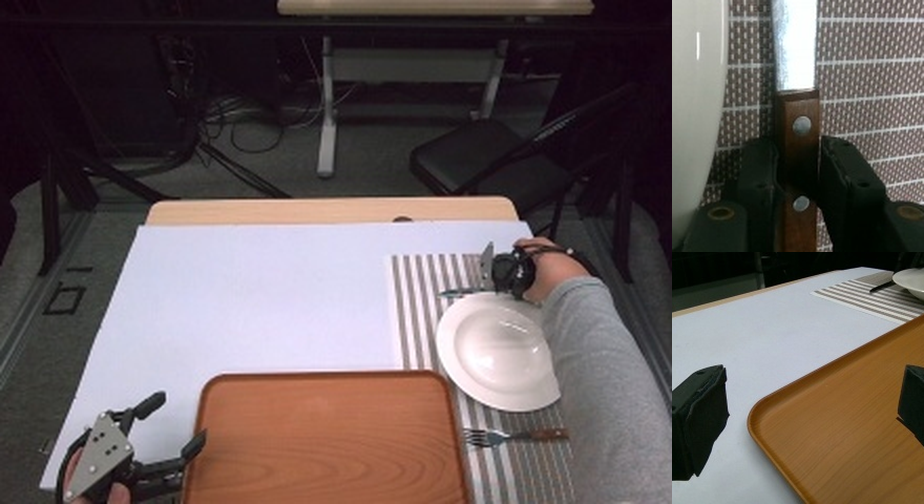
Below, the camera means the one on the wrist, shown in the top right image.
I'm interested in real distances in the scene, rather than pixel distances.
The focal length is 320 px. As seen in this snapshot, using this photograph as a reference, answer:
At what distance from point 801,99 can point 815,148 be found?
14 mm

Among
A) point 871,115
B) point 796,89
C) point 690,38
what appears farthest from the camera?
point 871,115

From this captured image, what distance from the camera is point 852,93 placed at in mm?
111

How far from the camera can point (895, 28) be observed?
0.109m

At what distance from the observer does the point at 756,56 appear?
88 mm

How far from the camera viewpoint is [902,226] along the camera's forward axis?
0.222 feet

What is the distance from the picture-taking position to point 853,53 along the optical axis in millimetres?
106

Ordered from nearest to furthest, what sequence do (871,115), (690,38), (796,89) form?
(690,38), (796,89), (871,115)

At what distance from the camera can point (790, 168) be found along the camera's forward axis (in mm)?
83

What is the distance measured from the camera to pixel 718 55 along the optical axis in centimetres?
5.5

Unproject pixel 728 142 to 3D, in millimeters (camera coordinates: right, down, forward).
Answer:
(-22, 5, 99)

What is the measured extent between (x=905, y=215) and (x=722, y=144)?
0.056 m

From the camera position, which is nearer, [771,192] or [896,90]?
[771,192]

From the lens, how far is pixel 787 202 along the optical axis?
0.280ft

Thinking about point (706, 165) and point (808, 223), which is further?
point (808, 223)

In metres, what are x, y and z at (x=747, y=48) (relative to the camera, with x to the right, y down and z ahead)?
(-0.014, -0.022, 0.090)

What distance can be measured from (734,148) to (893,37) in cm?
6.3

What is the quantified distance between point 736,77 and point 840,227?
0.166ft

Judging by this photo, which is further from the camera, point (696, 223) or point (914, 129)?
point (914, 129)

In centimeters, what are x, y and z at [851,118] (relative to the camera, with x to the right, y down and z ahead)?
(1.8, -0.2, 11.4)

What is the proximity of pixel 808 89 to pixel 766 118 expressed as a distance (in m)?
0.019

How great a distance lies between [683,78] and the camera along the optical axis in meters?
0.055
